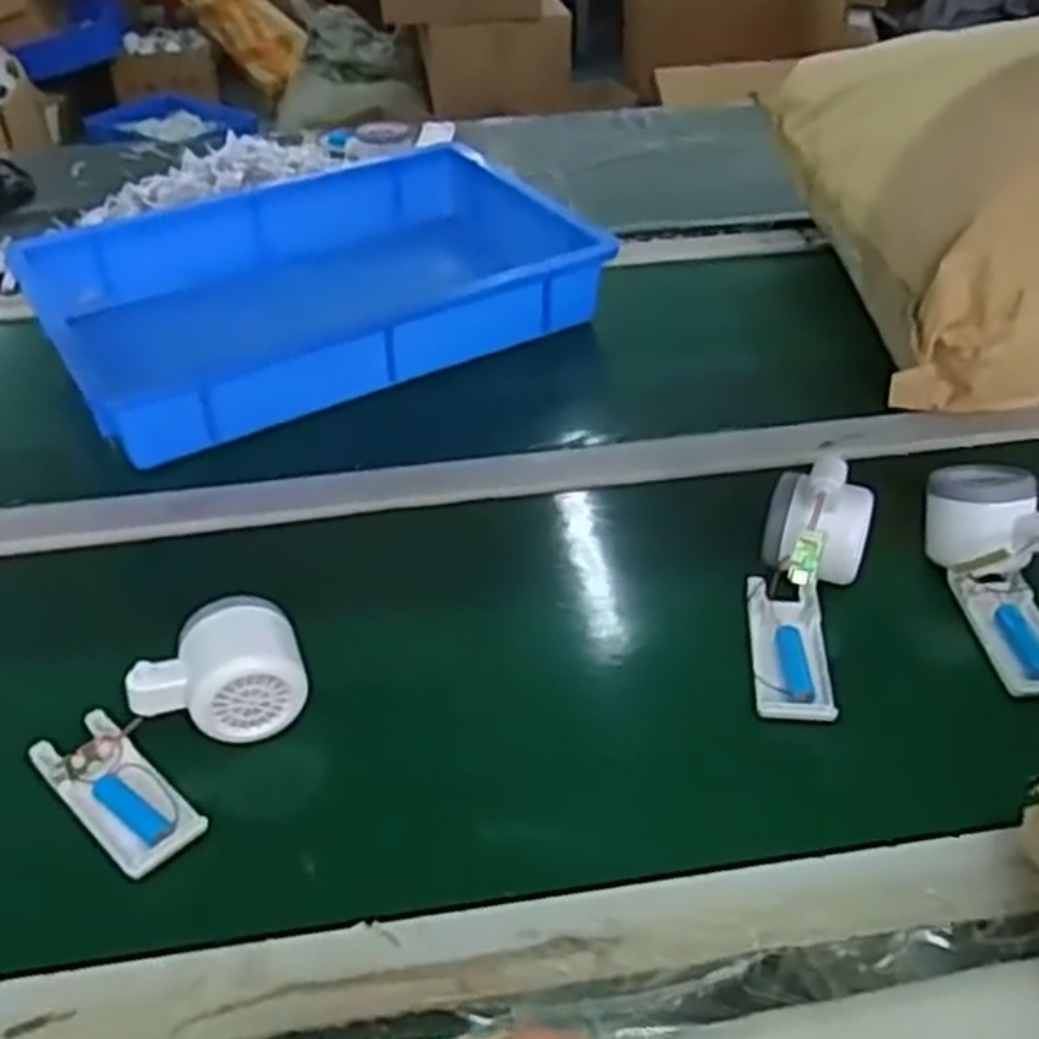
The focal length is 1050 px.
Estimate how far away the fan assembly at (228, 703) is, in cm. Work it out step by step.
Edge pixels: (73, 816), (296, 635)
True span ≈ 14.2 cm
Apparent span = √((296 - 73)² + (816 - 635)²) = 287 px
Distance from the camera = focal length × true span / apparent span = 1050 × 14.2 / 287 = 52.0 cm
